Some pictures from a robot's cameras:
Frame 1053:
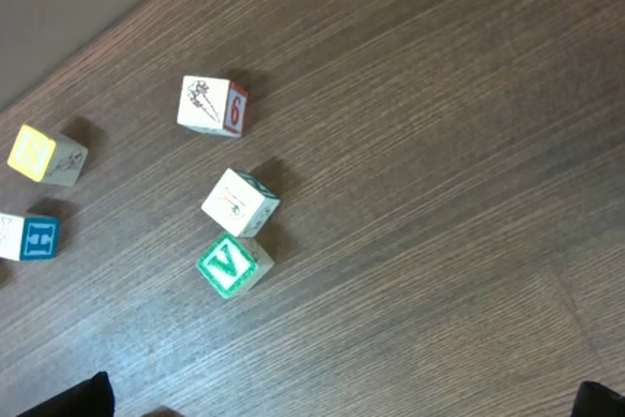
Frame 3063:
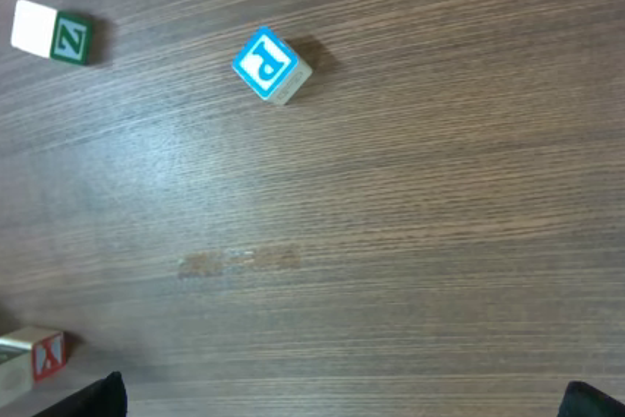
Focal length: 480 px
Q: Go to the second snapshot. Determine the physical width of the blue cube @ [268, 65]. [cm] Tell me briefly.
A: Best guess: 3.8 cm.
